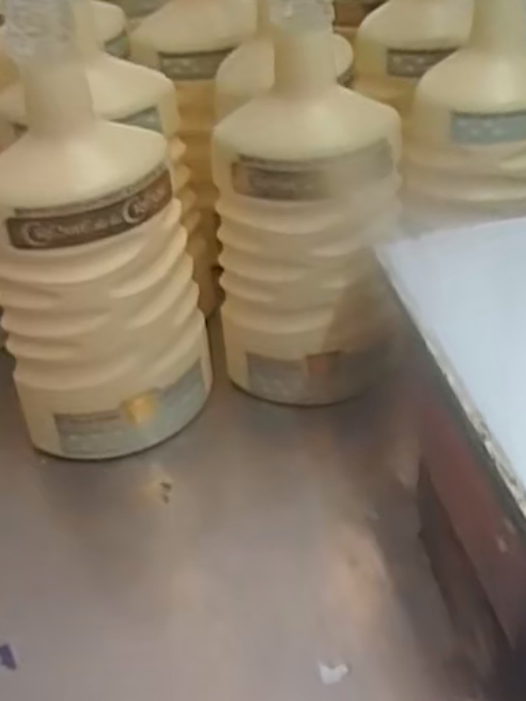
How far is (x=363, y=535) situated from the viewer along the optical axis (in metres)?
0.489

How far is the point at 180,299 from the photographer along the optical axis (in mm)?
513

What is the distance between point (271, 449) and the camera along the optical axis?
1.780 feet

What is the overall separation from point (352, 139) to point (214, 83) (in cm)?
12.6

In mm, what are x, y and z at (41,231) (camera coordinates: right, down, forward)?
(-105, -57, 438)

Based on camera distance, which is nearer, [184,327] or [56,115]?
[56,115]

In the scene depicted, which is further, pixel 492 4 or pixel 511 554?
pixel 492 4

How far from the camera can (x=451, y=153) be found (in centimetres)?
51.5

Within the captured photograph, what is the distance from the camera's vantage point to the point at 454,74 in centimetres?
50.6

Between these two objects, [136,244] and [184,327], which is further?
[184,327]

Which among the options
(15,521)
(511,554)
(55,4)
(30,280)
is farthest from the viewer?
(15,521)

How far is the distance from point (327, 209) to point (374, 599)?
0.657 ft

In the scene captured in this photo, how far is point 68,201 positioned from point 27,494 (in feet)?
0.591

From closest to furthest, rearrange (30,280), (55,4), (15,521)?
1. (55,4)
2. (30,280)
3. (15,521)

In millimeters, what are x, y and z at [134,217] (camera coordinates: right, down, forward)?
(-64, -66, 455)

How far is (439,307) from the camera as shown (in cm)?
44.8

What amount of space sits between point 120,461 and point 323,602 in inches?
5.85

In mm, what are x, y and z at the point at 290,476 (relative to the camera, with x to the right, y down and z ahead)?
(16, 71, 524)

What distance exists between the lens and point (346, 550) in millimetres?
484

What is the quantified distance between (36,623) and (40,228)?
192 mm

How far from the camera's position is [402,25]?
56.6cm

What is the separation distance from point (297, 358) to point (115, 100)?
0.590 feet

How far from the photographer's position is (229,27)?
0.538 m
